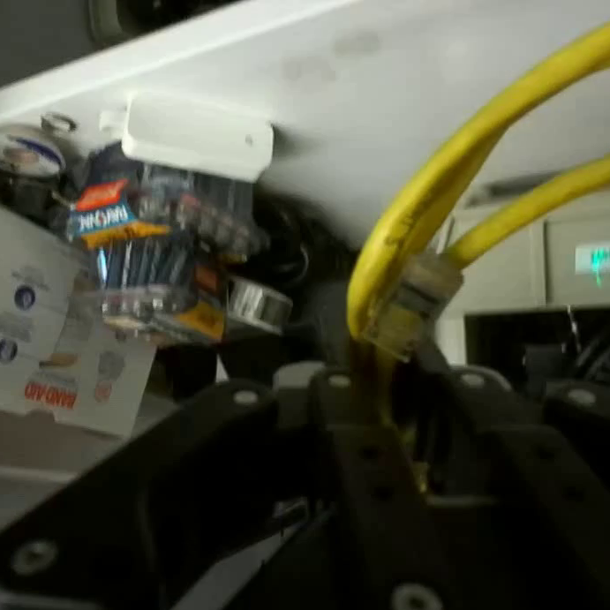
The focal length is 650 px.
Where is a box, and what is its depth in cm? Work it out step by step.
Pixel: (17, 354)
Endpoints: (21, 413), (57, 237)
Apparent span = √((57 - 21)² + (413 - 237)²) = 180 px
True span ≈ 10.1 cm
Distance from the camera = focal length × true span / apparent span = 650 × 10.1 / 180 = 36.5 cm
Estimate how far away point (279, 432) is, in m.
0.120
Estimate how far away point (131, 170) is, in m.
0.346
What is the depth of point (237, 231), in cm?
36.2
